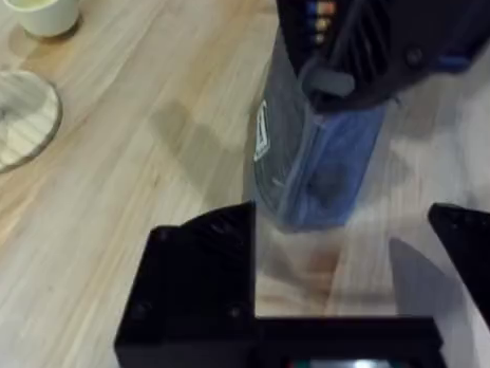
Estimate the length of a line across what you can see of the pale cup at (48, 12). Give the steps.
Physical span ≈ 5.4 cm
Opposite edges: (16, 12), (79, 12)
Span in pixels = 79 - 16 = 63 px
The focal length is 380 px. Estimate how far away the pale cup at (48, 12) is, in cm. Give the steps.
Distance = focal length × physical span / span in pixels = 380 × 5.4 / 63 = 32.6 cm
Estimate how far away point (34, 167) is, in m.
0.304
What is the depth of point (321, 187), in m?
0.233
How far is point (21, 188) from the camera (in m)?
0.296
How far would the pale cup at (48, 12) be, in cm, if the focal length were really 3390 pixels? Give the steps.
Distance = focal length × physical span / span in pixels = 3390 × 5.4 / 63 = 290.6 cm
